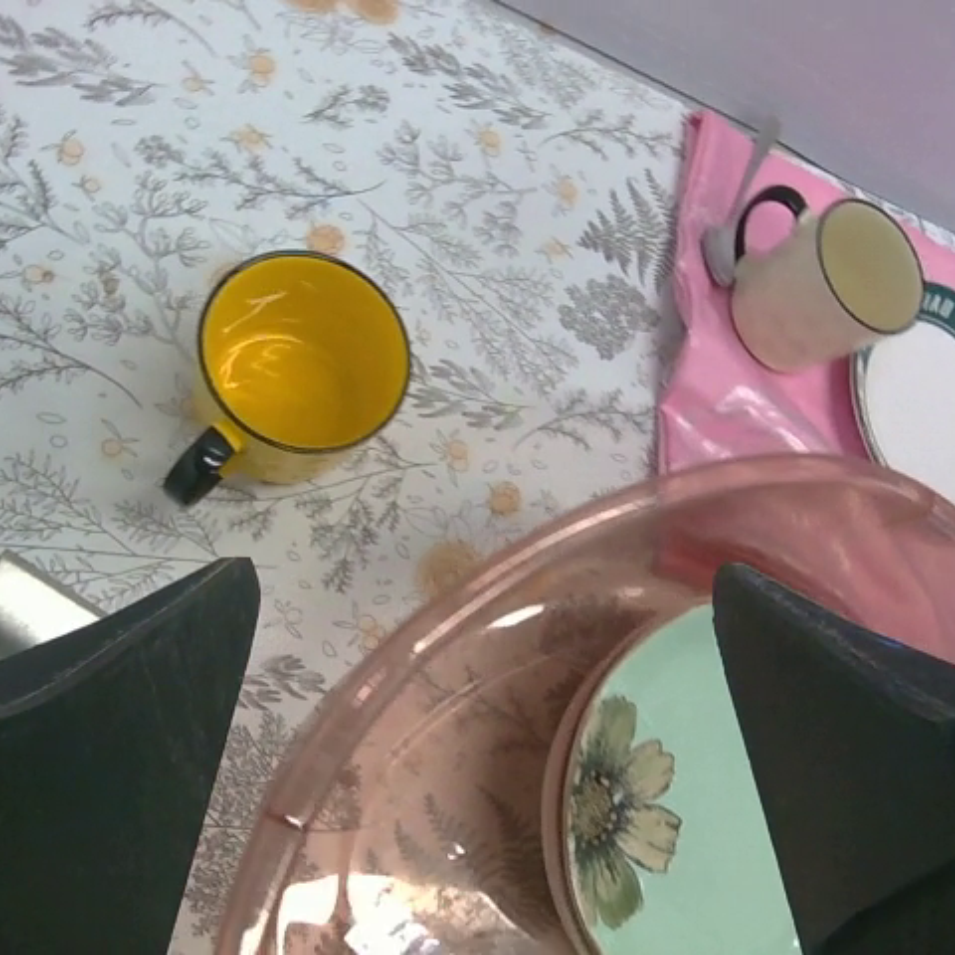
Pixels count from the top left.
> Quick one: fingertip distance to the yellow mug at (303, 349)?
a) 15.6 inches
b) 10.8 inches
b
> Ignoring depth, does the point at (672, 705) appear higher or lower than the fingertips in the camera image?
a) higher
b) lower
b
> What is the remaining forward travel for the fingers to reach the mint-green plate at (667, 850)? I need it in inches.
0.8 inches
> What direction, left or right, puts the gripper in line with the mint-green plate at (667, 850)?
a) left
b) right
b
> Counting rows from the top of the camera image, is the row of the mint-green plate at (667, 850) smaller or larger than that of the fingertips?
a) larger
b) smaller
a
